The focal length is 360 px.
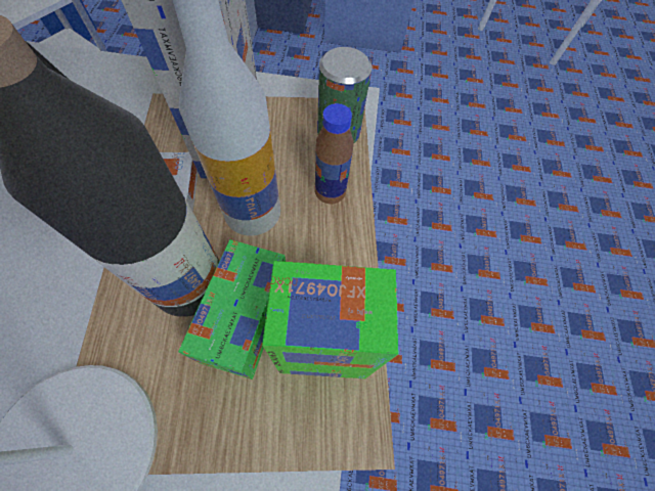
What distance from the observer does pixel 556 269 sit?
120.9cm

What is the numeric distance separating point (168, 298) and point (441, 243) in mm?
1036

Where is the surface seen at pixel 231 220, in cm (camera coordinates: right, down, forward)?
(-11.8, -3.1, 44.1)

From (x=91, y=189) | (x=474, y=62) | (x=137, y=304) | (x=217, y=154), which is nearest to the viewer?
(x=91, y=189)

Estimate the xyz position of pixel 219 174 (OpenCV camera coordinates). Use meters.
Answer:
(-0.107, -0.070, 0.354)

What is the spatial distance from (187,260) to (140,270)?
0.04 meters

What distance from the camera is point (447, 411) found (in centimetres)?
99.9

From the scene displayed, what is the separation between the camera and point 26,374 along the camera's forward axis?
1.258ft

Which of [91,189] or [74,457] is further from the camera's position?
[74,457]

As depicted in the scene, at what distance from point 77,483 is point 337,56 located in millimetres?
530

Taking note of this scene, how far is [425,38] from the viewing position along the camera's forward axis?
1.72 m

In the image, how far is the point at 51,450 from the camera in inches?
12.38

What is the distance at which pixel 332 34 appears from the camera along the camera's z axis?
1627 millimetres

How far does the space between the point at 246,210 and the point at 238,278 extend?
0.09 meters

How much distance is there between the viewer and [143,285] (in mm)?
322

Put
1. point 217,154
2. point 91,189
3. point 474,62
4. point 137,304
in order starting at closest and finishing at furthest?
point 91,189, point 217,154, point 137,304, point 474,62

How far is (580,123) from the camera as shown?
4.984 feet

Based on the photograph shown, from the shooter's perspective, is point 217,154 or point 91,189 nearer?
point 91,189

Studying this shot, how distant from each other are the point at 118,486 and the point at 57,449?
0.06 m

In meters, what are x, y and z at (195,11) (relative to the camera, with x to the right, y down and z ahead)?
(-0.086, -0.153, 0.235)

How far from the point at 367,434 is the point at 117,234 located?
304 mm

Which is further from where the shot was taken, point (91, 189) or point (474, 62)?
point (474, 62)

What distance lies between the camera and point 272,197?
1.394 ft
